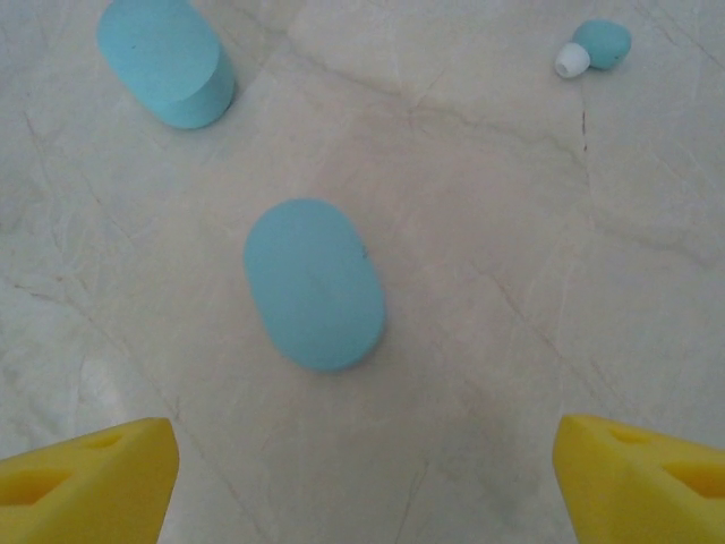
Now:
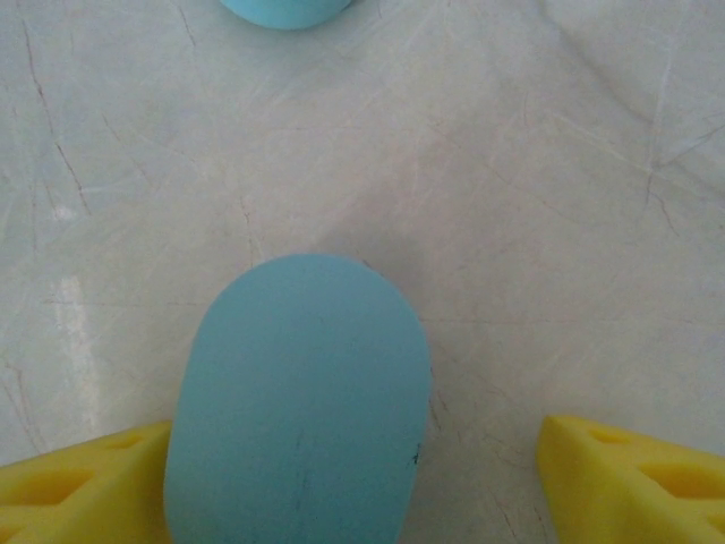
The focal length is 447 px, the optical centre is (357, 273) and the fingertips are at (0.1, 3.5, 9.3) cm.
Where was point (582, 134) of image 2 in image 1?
[366, 113]
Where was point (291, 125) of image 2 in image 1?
[222, 167]
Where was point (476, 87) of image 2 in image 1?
[305, 113]
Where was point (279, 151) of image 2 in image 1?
[220, 181]
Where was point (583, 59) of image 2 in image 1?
[353, 80]
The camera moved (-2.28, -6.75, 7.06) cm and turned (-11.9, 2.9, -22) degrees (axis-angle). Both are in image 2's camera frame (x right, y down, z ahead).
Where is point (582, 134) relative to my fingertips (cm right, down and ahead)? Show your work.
Match in image 1: (366, 113)
Lens distortion: small
Without the rotation = (366, 113) rotated by (11.9, -2.9, 22) degrees = (428, 14)
Parallax in x = 428 - 582 = -154 px
Pixels from centre = 428 - 357 = 71 px
Depth = (focal length * move right - pixels from centre * move ahead) / parallax = (447 * (-2.28) - 71 * 7.06) / (-154) = (-1019.16 - 501.26) / (-154) = -1520.42 / (-154) = 9.9 cm
Right of the camera = (x - centre x) * depth / focal length = (582 - 357) * 9.9 / 447 = 5.0 cm
Down from the camera = (y - centre y) * depth / focal length = (134 - 273) * 9.9 / 447 = -3.1 cm
Offset = (right, down, depth) - fingertips = (5.0, -3.1, 9.9) - (0.1, 3.5, 9.3) = (4.9, -6.6, 0.6) cm
Between the fingers? no
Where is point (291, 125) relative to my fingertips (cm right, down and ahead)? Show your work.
Match in image 1: (222, 167)
Lens distortion: small
Without the rotation = (222, 167) rotated by (11.9, -2.9, 22) degrees = (258, 8)
Parallax in y = 8 - 125 = -117 px
Pixels from centre = 8 - 273 = -265 px
Depth = (focal length * move down - pixels from centre * move ahead) / parallax = (447 * (-6.75) - (-265) * 7.06) / (-117) = (-3017.25 - (-1870.9)) / (-117) = -1146.35 / (-117) = 9.8 cm
Right of the camera = (x - centre x) * depth / focal length = (291 - 357) * 9.8 / 447 = -1.4 cm
Down from the camera = (y - centre y) * depth / focal length = (125 - 273) * 9.8 / 447 = -3.2 cm
Offset = (right, down, depth) - fingertips = (-1.4, -3.2, 9.8) - (0.1, 3.5, 9.3) = (-1.5, -6.7, 0.5) cm
Between the fingers? no
